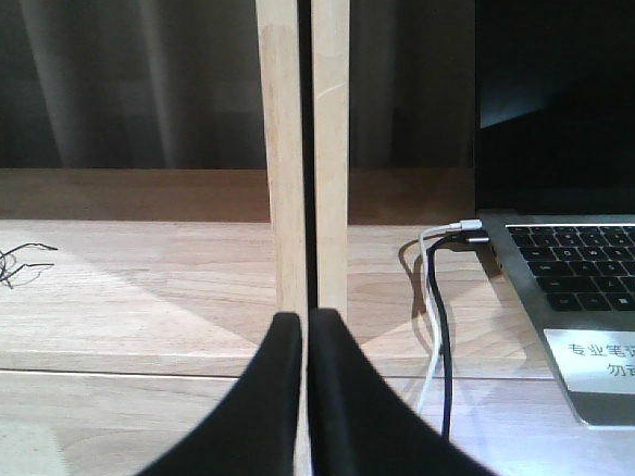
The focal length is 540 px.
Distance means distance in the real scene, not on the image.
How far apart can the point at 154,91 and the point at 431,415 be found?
1.625 feet

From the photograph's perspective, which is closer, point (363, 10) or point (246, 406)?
point (246, 406)

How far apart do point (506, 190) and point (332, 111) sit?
0.893 feet

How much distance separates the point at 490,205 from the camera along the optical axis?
0.482m

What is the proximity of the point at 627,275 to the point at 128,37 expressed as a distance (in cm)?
55.4

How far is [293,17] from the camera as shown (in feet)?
0.771

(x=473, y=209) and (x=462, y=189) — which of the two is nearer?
(x=473, y=209)

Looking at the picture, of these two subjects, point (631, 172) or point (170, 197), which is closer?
point (631, 172)

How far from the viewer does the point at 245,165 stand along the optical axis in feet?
2.292

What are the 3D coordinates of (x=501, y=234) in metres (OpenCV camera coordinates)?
(0.150, -0.003, 0.443)

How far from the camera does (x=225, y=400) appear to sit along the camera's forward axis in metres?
0.081

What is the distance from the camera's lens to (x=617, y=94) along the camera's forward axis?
45.2 cm

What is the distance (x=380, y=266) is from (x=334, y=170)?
0.173 meters

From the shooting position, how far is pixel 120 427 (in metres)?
0.378

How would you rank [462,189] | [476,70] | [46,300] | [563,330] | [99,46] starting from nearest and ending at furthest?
[563,330] < [46,300] < [476,70] < [462,189] < [99,46]

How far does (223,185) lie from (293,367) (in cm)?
48.8

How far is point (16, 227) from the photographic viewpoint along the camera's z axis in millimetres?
486

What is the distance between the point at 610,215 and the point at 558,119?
0.329 feet

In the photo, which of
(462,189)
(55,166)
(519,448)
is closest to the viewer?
(519,448)

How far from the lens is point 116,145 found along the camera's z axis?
67.6 cm

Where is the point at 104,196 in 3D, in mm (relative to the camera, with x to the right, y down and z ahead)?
(-216, -43, 541)

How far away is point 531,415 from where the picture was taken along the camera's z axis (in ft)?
1.124

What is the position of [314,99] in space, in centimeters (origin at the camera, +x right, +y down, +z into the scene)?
(-0.1, -6.7, 25.7)
